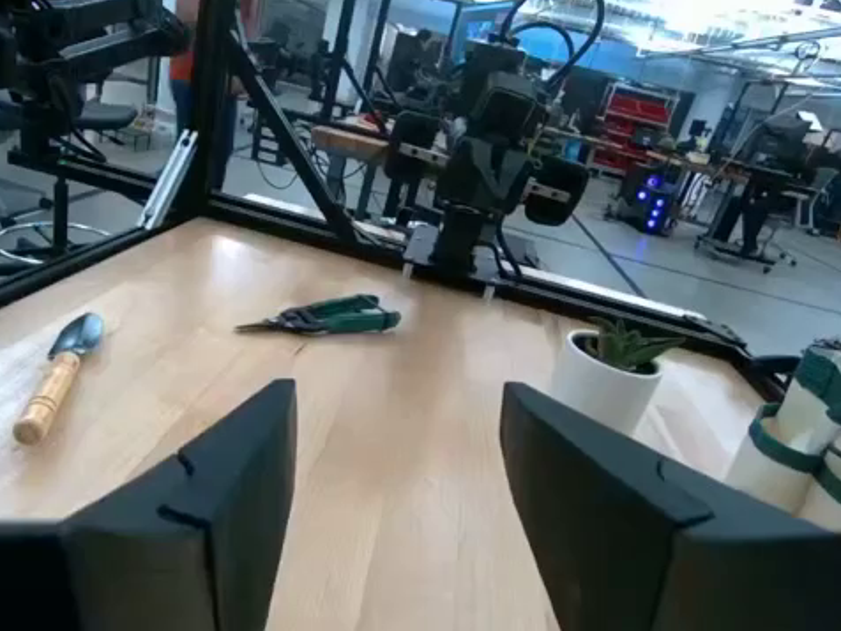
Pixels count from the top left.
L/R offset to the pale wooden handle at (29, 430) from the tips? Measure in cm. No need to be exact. Left: 18 centimetres
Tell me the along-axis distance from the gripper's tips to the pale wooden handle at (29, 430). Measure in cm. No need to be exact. 17 centimetres
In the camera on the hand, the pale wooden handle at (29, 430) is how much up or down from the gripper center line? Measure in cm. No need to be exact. Down: 11 centimetres
